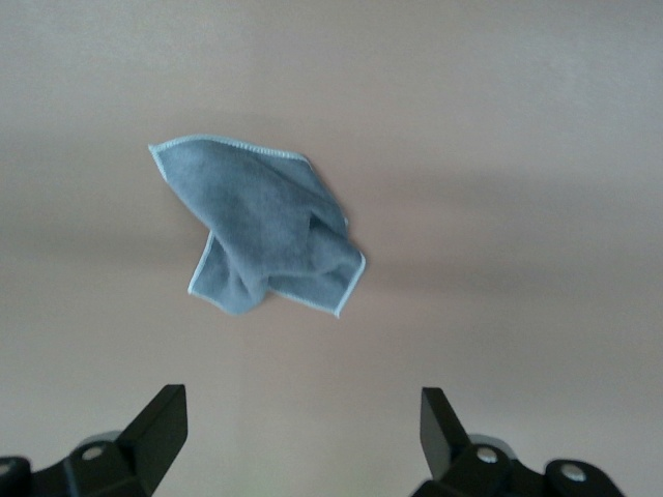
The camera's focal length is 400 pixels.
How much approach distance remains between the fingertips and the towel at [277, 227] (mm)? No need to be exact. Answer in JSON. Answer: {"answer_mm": 209}
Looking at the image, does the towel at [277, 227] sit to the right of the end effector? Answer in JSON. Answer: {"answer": false}
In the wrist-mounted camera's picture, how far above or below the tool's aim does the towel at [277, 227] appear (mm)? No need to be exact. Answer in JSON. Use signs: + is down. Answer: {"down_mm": -57}
